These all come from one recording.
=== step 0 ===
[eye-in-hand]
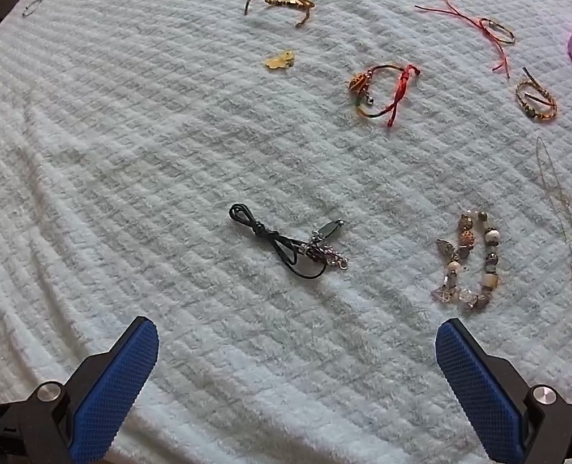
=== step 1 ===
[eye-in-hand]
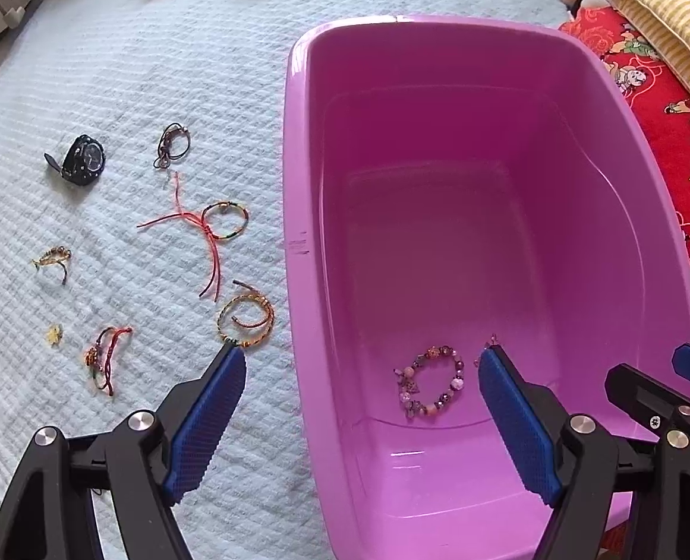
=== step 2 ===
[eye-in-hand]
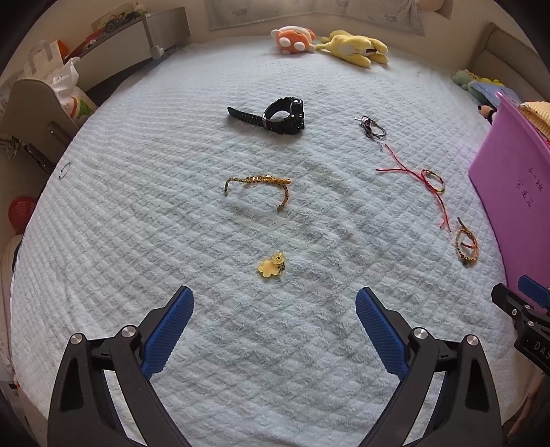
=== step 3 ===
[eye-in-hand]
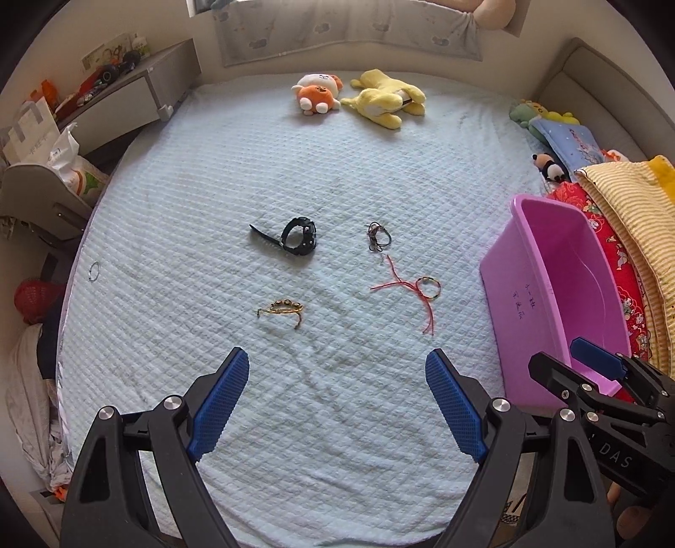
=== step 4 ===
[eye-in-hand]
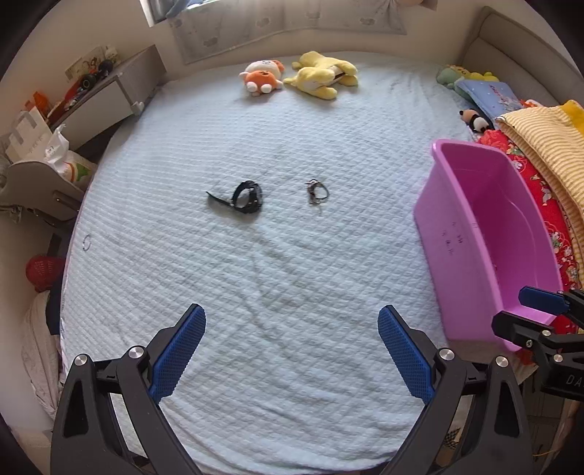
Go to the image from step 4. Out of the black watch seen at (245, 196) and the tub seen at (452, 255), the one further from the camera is the black watch.
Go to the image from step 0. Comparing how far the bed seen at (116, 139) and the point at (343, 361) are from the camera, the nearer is the point at (343, 361).
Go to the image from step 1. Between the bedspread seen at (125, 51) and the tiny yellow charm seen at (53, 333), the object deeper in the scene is the bedspread.
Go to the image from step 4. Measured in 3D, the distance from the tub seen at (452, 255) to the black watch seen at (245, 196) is 16.8 inches.
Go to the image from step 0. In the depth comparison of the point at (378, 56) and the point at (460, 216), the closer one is the point at (460, 216).
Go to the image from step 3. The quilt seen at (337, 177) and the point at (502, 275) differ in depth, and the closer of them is the point at (502, 275).
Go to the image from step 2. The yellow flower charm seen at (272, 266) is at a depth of 7.8 inches.
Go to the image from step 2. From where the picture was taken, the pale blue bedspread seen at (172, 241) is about 8.5 inches away.
